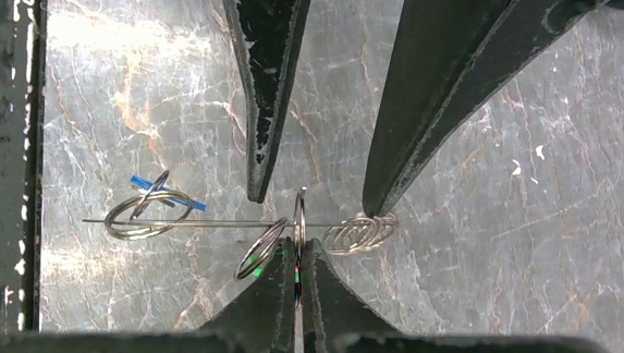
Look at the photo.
the spot at pixel (577, 120) depth value ... 37.4 cm
which nearer the spot at pixel (193, 154) vs the spot at pixel (363, 305) ... the spot at pixel (363, 305)
nearest pick (the spot at pixel (129, 49), the spot at pixel (445, 65)) ... the spot at pixel (445, 65)
the spot at pixel (394, 52) camera distance ... 14.4 cm
the spot at pixel (193, 156) distance from lens ... 30.2 cm
line length the spot at pixel (445, 65) to the spot at pixel (577, 120) ... 32.0 cm
